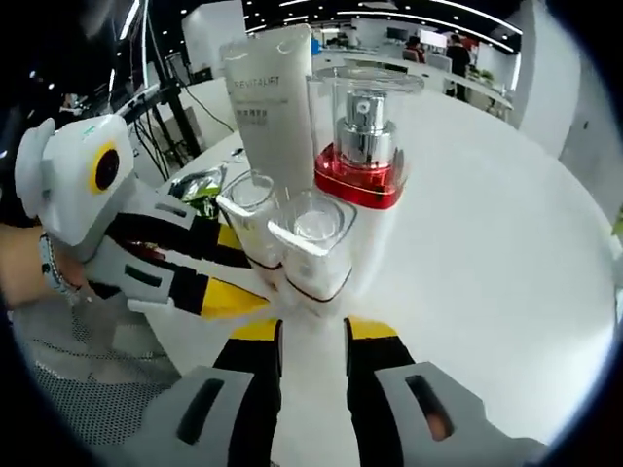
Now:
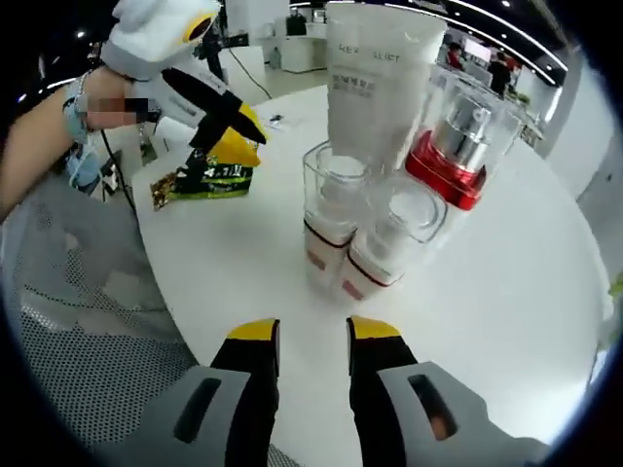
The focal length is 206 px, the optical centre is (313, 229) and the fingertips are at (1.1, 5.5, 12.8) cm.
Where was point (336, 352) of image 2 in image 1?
[323, 364]
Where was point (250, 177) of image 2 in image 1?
[217, 216]
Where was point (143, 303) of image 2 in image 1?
[148, 351]
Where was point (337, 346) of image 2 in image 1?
[323, 358]
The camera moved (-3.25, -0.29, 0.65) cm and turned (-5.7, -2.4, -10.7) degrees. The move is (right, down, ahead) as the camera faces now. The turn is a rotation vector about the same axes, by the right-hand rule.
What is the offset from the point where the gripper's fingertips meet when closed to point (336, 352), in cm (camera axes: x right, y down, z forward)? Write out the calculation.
In image 1: (323, 364)
Lens distortion: too large to triangulate
Depth ≈ 14.1 cm
Right of the camera ≈ 1.8 cm
Down from the camera ≈ 9.7 cm
Offset = (right, down, depth) - fingertips = (1.8, 9.7, 14.1) - (1.1, 5.5, 12.8) = (0.7, 4.2, 1.3) cm
Would closing now pinch that exact spot? no
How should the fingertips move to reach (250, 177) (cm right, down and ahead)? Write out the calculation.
In image 1: (217, 216)
Lens distortion: too large to triangulate
Depth ≈ 24.2 cm
Right of the camera ≈ -7.8 cm
Down from the camera ≈ -6.5 cm
Offset = (right, down, depth) - fingertips = (-7.8, -6.5, 24.2) - (1.1, 5.5, 12.8) = (-8.9, -12.0, 11.4) cm
Would closing now pinch that exact spot? no
